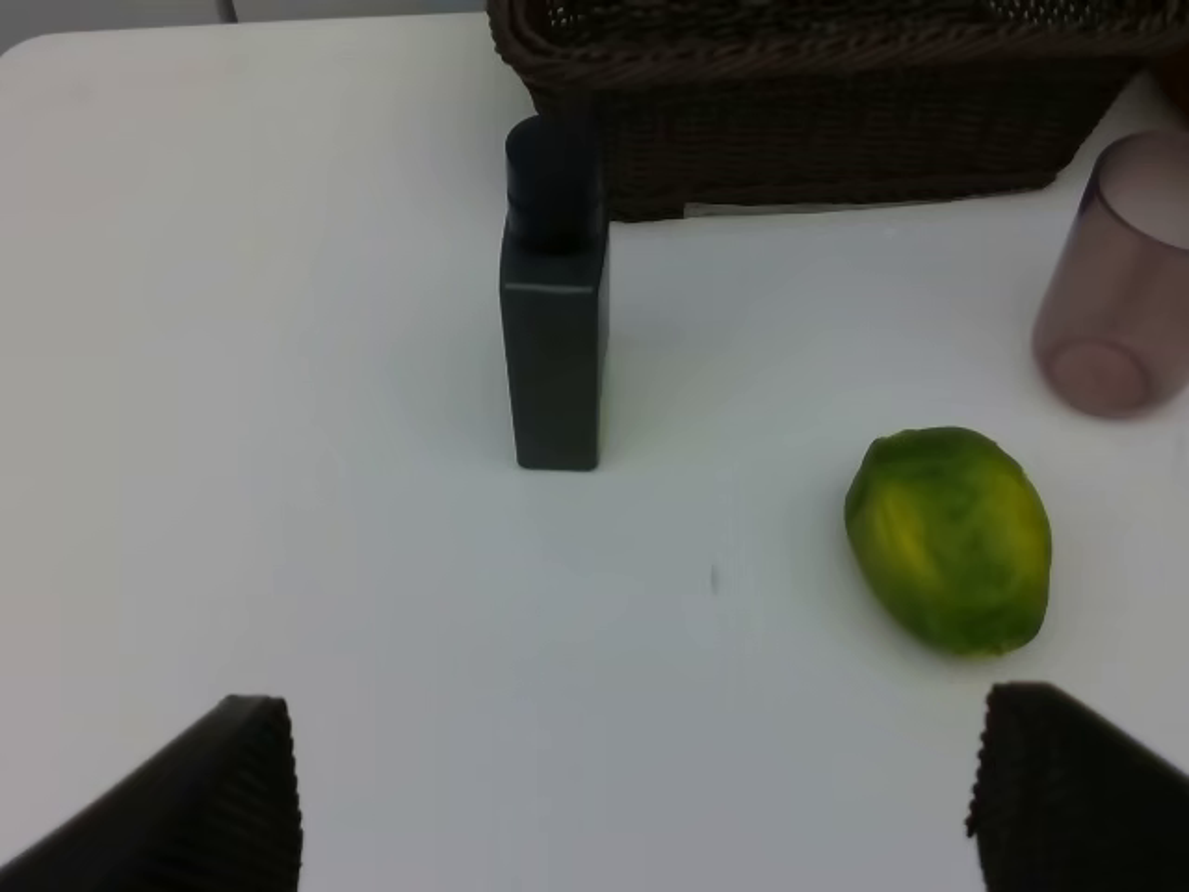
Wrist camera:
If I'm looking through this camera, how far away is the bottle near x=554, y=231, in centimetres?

35.8 centimetres.

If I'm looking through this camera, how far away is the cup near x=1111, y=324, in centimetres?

43.2 centimetres.

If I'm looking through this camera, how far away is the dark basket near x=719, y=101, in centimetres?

48.1 centimetres.

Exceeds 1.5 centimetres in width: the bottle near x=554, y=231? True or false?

True.

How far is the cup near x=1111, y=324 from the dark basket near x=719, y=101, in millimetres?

181 millimetres.

